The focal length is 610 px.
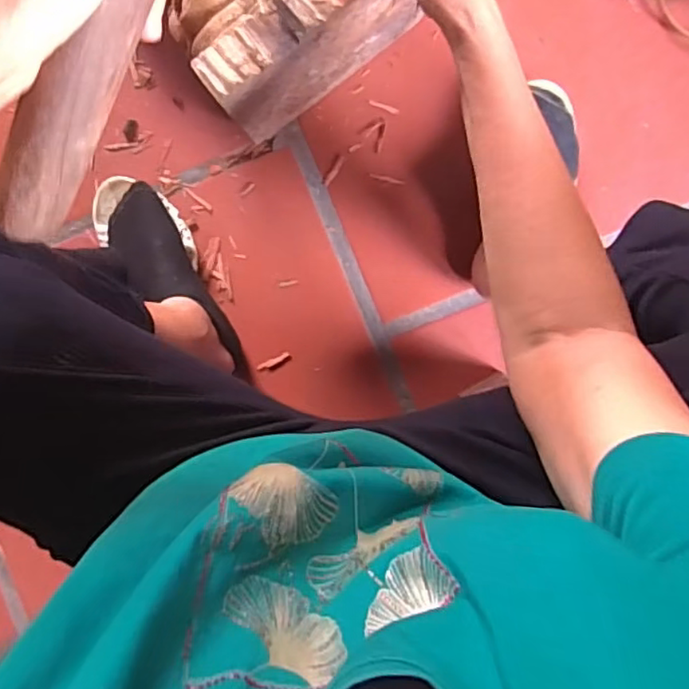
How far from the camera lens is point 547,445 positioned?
1.213 feet

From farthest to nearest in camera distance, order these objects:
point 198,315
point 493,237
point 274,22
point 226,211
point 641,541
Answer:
point 226,211 > point 198,315 > point 274,22 > point 493,237 > point 641,541

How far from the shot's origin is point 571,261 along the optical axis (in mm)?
370

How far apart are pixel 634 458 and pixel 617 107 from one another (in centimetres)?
49.3

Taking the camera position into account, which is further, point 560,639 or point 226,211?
point 226,211

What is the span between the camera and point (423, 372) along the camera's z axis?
2.320 ft

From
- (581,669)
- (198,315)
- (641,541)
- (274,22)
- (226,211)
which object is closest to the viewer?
(581,669)

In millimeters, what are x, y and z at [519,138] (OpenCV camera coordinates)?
(104, -127, 359)

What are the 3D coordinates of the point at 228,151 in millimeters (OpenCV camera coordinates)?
(-133, -224, 660)

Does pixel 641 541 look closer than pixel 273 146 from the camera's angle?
Yes

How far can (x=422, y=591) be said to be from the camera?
0.960 feet

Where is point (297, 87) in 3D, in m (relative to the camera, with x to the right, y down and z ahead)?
(-0.045, -0.247, 0.541)

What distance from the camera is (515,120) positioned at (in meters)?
0.357

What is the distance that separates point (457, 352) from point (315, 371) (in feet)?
0.520

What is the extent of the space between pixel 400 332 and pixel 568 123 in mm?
286

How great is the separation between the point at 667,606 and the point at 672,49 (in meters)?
0.606

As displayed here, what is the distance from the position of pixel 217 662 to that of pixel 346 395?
46.4 centimetres

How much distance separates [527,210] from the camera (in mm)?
368

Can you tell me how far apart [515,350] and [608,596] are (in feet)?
0.549

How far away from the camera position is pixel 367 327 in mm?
699

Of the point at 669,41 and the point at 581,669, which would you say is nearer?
the point at 581,669

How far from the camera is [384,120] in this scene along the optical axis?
646 millimetres

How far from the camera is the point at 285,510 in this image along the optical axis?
0.315 meters
